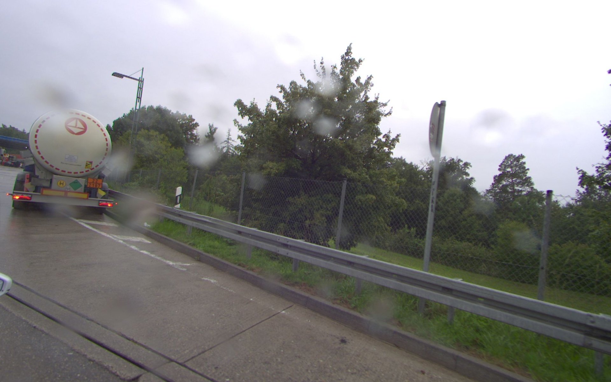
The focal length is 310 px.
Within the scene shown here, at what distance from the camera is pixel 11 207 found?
8.63 meters

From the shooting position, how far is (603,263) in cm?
3084

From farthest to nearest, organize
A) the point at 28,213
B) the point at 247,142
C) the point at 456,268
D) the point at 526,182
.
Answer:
1. the point at 526,182
2. the point at 456,268
3. the point at 247,142
4. the point at 28,213

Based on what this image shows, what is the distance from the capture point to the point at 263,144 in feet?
43.9

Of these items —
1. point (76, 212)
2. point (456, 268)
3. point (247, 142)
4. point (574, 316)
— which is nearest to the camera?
point (76, 212)

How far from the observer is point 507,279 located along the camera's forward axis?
3525 centimetres

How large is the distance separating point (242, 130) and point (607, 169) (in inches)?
471

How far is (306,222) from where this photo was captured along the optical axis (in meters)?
14.6

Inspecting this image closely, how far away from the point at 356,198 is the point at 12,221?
35.4 ft

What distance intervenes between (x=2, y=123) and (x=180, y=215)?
223 inches

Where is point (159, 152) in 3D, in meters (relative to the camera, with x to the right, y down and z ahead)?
(-17.26, -5.35, 36.74)

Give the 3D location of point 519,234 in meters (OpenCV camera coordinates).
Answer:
(23.02, 3.64, 34.07)

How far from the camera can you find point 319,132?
12853 millimetres

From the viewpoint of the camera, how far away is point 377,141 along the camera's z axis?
14.4 metres

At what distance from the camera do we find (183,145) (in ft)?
145

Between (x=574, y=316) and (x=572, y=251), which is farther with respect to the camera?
(x=572, y=251)

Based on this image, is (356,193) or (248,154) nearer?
(356,193)

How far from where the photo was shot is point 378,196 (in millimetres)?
13279

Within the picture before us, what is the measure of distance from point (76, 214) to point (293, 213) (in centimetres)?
781

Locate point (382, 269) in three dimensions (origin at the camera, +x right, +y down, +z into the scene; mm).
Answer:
(8119, 7143, 33559)

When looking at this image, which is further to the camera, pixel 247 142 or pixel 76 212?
pixel 247 142

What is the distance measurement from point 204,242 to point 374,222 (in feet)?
33.2

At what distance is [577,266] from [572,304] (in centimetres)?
387
